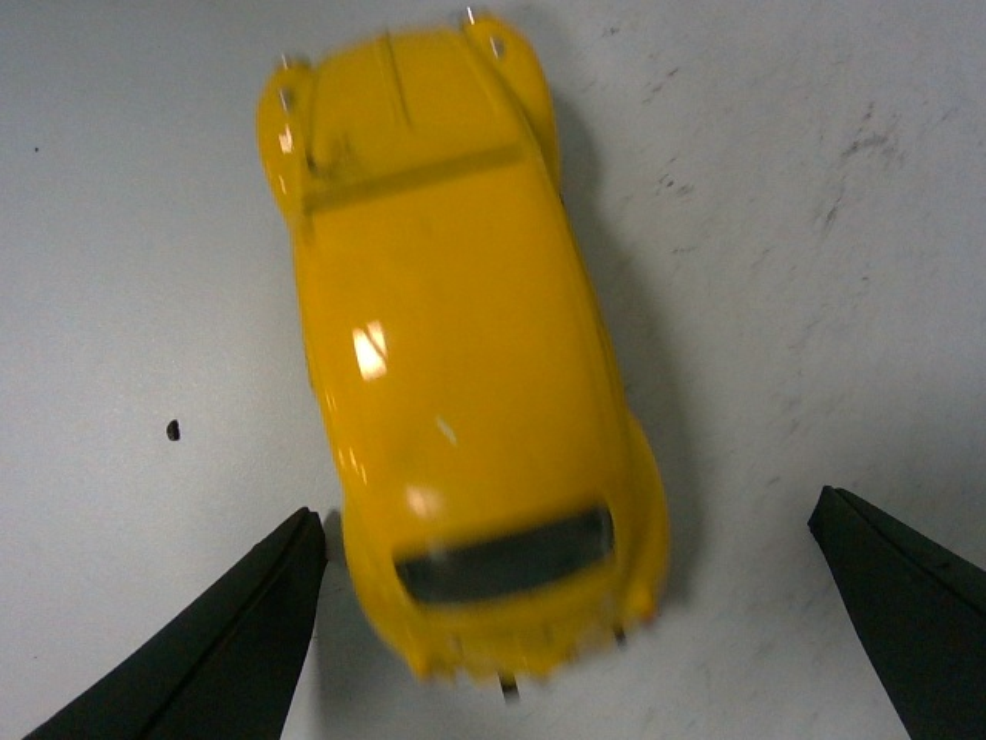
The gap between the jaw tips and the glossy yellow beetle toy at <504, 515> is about 2.6 centimetres.
